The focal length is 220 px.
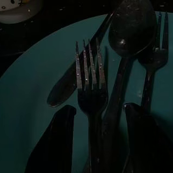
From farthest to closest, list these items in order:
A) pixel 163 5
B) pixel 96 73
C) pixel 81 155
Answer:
pixel 163 5
pixel 96 73
pixel 81 155

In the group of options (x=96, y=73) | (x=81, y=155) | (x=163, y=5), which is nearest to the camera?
(x=81, y=155)

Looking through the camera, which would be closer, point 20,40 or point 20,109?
point 20,109

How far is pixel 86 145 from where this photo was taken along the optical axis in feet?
0.501

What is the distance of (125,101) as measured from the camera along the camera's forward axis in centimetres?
16.8

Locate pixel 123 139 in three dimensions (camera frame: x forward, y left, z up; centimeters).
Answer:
(15.0, -2.5, -3.6)

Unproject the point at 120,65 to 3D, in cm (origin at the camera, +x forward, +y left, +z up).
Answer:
(18.3, -2.8, 1.7)

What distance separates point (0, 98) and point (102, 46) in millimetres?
99

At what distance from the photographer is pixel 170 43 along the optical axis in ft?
0.624

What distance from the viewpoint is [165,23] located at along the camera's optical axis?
0.195 m

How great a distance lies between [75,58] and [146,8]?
7.8 cm

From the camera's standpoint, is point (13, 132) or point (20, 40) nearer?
point (13, 132)

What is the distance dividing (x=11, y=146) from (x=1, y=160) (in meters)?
0.011

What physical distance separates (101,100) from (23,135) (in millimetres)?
63

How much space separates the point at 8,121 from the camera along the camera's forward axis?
16.5cm

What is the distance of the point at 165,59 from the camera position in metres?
0.183

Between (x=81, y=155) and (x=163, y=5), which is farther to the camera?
(x=163, y=5)

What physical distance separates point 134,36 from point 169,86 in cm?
5.0

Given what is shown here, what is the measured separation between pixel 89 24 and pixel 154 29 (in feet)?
0.203

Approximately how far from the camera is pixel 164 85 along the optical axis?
6.79 inches

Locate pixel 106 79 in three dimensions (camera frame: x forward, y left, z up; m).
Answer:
(0.182, -0.016, 0.006)

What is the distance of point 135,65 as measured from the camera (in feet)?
0.611

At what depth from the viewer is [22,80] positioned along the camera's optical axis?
18.6 centimetres
